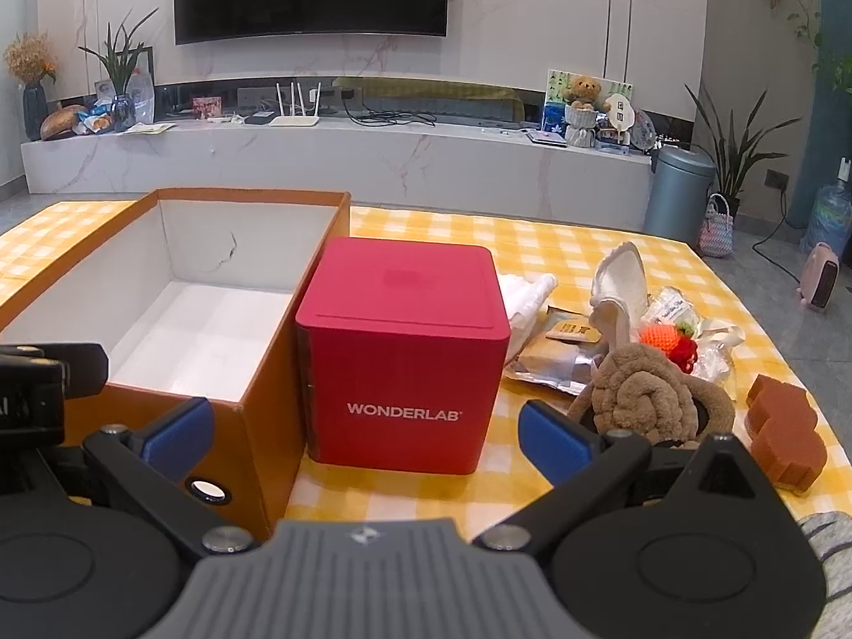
From the lens, the grey-blue bin is about one hundred forty-four centimetres away.
Lengthwise, the red cube-shaped container comes in at around sixteen centimetres.
The real-world width of the red cube-shaped container is close to eleven centimetres.
The brown plush toy sits twenty-five centimetres from the camera.
The depth of the red cube-shaped container is twenty-five centimetres.
